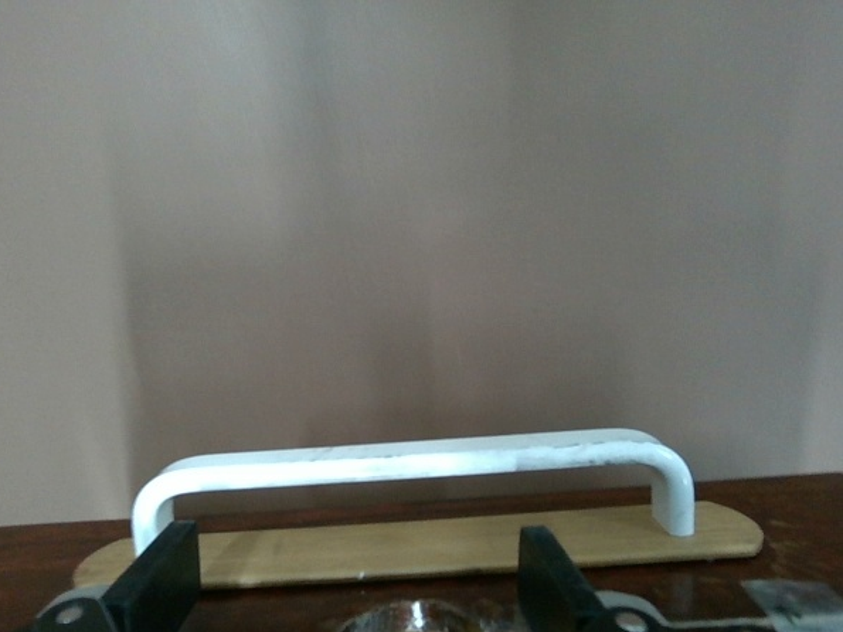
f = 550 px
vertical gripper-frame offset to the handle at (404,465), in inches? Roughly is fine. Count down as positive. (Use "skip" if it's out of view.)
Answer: -1
